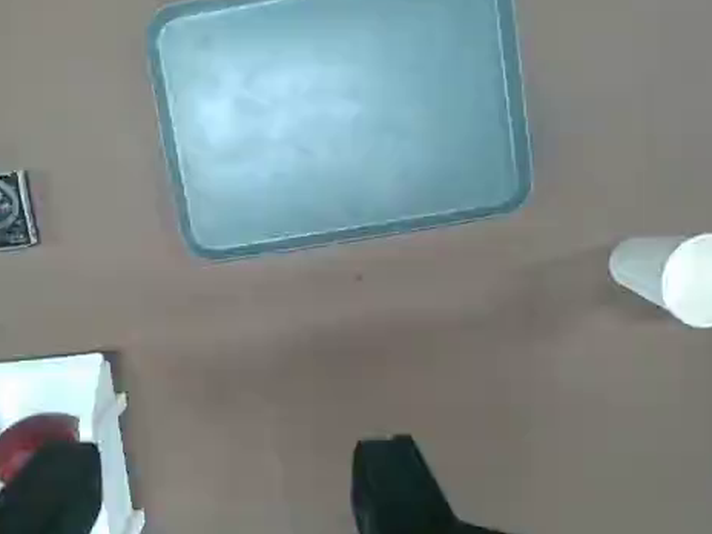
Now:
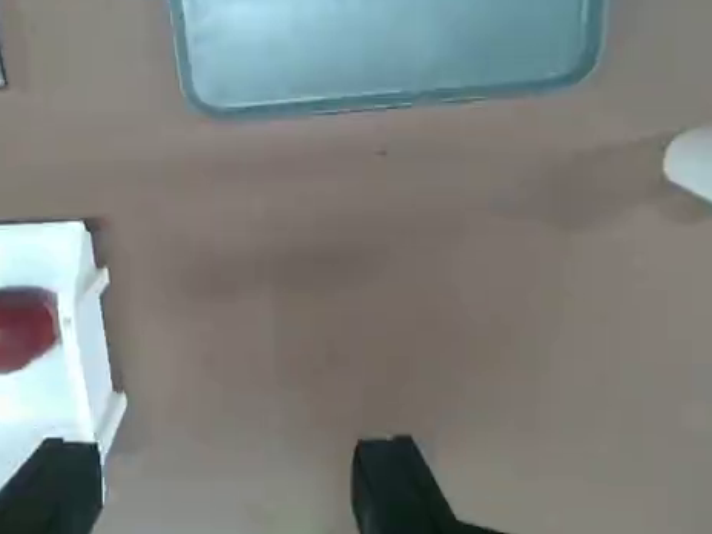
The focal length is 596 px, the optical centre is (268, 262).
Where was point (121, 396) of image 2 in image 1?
[140, 514]
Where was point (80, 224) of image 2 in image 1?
[99, 355]
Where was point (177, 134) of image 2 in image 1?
[180, 273]
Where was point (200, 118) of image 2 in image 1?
[199, 259]
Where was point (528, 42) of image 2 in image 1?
[471, 177]
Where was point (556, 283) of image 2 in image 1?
[533, 383]
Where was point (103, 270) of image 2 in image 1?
[121, 395]
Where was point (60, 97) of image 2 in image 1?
[83, 250]
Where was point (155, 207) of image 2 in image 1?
[165, 337]
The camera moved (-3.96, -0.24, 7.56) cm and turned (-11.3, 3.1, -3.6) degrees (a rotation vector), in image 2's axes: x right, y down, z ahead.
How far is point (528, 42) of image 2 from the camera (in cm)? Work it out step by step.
In image 1: (471, 177)
Lens distortion: small
With the camera's turn undone = (471, 177) rotated by (11.3, -3.1, 3.6) degrees = (453, 67)
Disparity in x = 453 − 528 = -75 px
Pixels from centre = 453 − 268 = 185 px
Depth = (focal length × move right − pixels from centre × move ahead) / disparity = (596 × (-3.96) − 185 × 7.56) / (-75) = (-2360.16 − 1398.6) / (-75) = -3758.76 / (-75) = 50.1 cm
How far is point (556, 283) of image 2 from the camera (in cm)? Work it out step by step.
In image 1: (533, 383)
Lens distortion: small
With the camera's turn undone = (533, 383) rotated by (11.3, -3.1, 3.6) degrees = (486, 277)
Disparity in x = 486 − 556 = -70 px
Pixels from centre = 486 − 268 = 218 px
Depth = (focal length × move right − pixels from centre × move ahead) / disparity = (596 × (-3.96) − 218 × 7.56) / (-70) = (-2360.16 − 1648.08) / (-70) = -4008.24 / (-70) = 57.3 cm
